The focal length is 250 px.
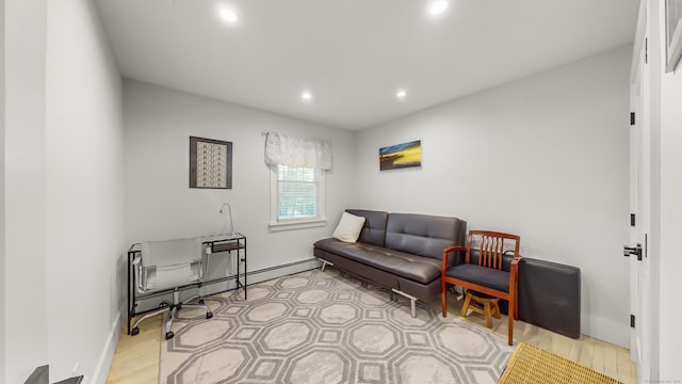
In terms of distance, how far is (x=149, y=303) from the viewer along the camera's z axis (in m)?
2.67

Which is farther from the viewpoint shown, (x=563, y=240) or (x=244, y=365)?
(x=563, y=240)

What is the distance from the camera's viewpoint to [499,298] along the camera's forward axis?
2242mm

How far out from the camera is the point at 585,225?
2.22m

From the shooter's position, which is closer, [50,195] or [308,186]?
[50,195]

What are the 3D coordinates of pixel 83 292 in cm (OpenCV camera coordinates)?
(-142, 56, 136)

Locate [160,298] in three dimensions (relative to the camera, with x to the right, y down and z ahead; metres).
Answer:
(-2.02, 1.18, 2.73)

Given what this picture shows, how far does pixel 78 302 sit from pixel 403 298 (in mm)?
2803

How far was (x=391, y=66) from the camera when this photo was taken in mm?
2383

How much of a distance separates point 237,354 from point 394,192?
2924mm

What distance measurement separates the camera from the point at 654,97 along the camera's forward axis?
1021mm

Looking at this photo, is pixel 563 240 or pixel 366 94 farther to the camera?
pixel 366 94

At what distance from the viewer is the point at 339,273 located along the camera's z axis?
3887 millimetres

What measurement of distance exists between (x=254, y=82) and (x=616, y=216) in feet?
11.9

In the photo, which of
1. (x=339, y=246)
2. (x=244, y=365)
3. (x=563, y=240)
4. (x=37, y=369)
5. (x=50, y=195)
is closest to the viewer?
(x=37, y=369)

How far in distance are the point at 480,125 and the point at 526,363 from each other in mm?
2365

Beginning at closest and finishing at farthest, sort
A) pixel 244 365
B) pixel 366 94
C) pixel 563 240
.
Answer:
pixel 244 365 → pixel 563 240 → pixel 366 94

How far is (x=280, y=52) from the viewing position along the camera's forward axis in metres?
2.15

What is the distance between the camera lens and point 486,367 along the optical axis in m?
1.82

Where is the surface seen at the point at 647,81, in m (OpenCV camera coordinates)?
(1.52, -0.55, 1.22)

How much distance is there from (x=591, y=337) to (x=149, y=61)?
15.5 feet

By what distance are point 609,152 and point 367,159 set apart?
9.79 ft

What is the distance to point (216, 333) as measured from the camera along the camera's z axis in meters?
2.26
